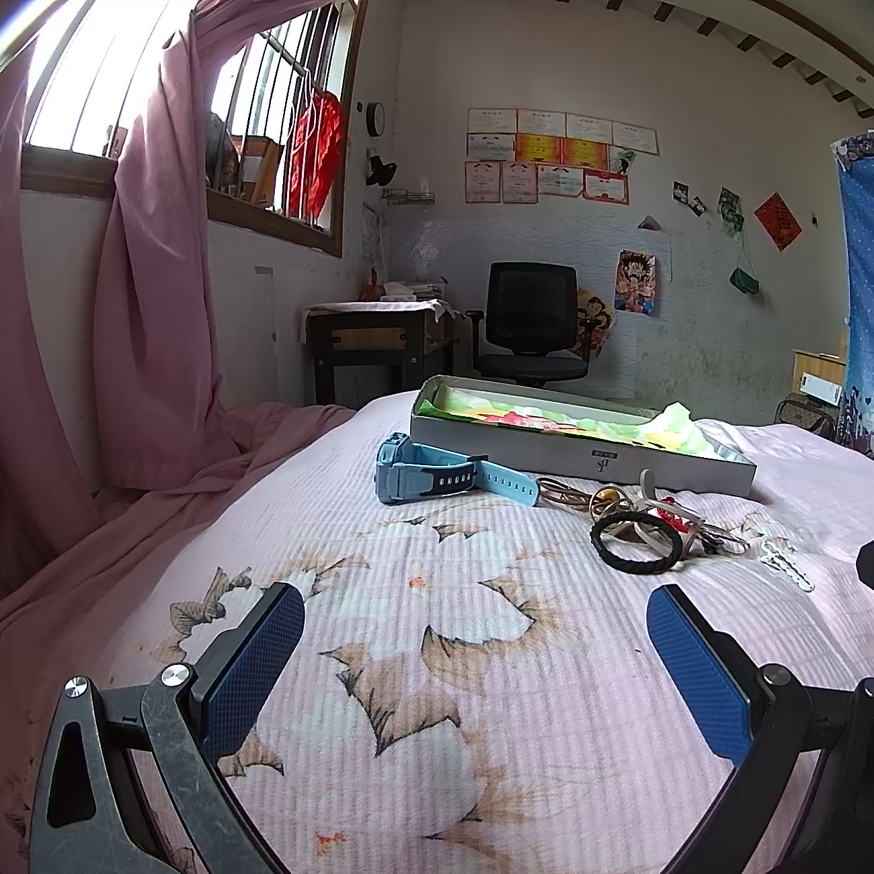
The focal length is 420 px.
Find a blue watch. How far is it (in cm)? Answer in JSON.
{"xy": [409, 471], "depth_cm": 26.0}
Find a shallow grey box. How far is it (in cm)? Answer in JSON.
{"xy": [555, 453], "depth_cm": 34.2}
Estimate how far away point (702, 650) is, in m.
0.075
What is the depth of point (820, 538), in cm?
28.4
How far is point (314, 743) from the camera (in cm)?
11.7
